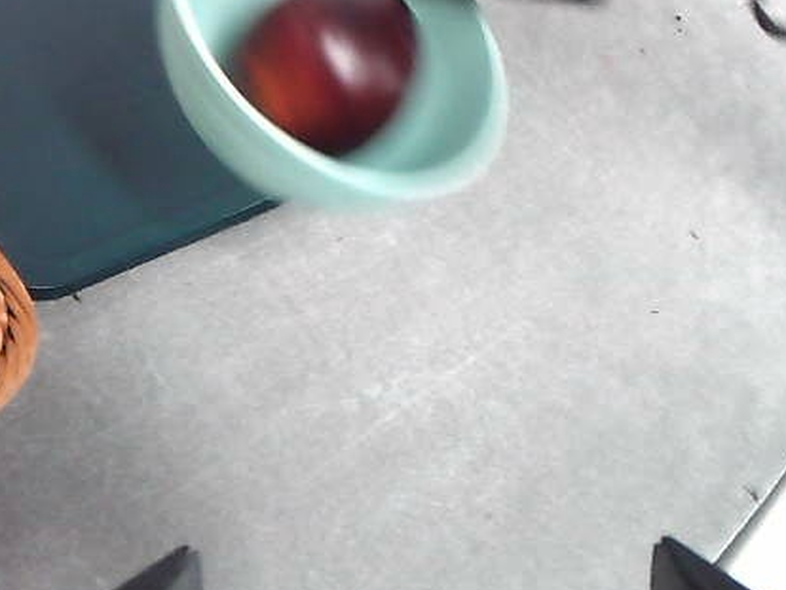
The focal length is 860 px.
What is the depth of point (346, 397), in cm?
36.6
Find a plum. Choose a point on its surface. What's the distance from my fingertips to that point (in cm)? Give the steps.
Where the fingertips would meet: pixel (437, 566), depth ≈ 12.3 cm
Plum: pixel (335, 57), depth ≈ 32.2 cm
Ahead = object depth − fingertip depth = 32.2 − 12.3 = 19.9 cm
Right of the fingertips ≈ -3.6 cm
Down from the fingertips ≈ -14.2 cm
Straight-line distance = √(ahead² + right² + down²) = √(19.9² + (-3.6)² + (-14.2)²) = 24.7 cm
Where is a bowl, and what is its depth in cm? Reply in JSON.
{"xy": [435, 150], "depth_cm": 33.5}
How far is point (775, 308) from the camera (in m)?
0.517
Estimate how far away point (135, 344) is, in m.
0.337
